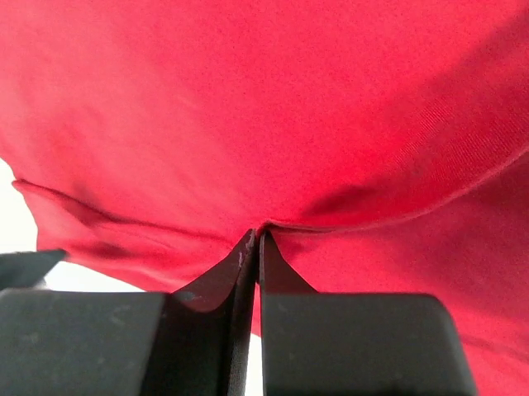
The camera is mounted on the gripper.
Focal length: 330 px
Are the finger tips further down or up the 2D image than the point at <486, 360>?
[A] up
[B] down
A

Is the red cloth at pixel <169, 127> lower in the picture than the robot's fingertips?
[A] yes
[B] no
B

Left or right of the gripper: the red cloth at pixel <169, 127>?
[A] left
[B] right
A

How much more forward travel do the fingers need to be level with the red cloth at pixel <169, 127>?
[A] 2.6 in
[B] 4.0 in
B

